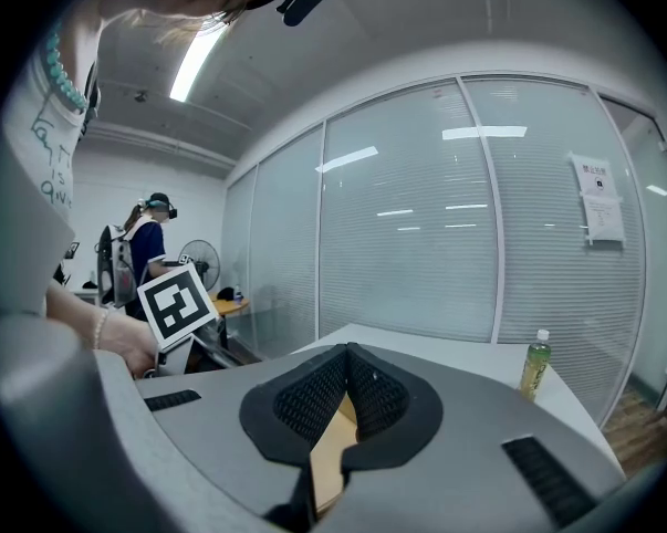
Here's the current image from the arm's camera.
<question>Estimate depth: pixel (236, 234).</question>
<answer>2008mm</answer>
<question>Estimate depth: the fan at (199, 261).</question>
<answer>2045mm</answer>
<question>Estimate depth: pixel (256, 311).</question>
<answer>1686mm</answer>
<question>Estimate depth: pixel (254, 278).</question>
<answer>1678mm</answer>
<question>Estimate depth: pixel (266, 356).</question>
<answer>1615mm</answer>
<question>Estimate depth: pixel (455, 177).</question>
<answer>666mm</answer>
